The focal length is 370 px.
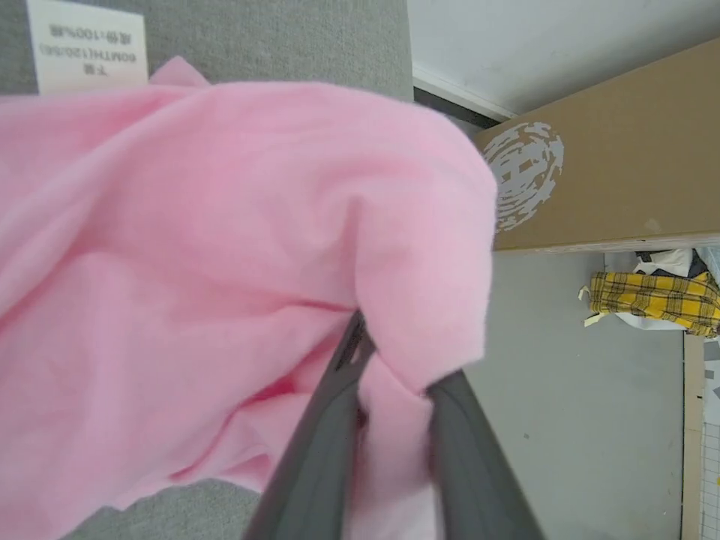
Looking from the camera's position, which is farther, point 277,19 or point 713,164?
point 713,164

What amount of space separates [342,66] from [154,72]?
0.10 meters

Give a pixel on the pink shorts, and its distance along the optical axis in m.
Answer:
(163, 255), 0.122 m

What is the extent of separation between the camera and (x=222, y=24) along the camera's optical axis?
162 mm

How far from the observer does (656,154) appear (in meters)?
0.42

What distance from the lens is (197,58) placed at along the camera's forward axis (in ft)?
0.51

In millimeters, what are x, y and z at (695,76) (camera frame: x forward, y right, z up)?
(398, 407, 237)

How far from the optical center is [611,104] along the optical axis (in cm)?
47.9

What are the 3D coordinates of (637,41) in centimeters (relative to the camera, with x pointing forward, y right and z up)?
(48.7, 40.2, 33.3)

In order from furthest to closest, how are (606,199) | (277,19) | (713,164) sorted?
(606,199) > (713,164) > (277,19)

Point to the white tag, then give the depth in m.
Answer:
(86,44), 0.132 m

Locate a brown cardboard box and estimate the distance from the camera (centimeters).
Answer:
(673, 151), 40.9 centimeters

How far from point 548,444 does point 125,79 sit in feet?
3.10

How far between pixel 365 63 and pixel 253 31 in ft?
0.22

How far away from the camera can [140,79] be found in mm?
141

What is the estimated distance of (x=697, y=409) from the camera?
1115mm

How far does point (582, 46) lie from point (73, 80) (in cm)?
62.7

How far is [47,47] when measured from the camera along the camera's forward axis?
126 millimetres

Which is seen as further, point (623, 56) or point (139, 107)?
point (623, 56)

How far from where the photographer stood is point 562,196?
505mm
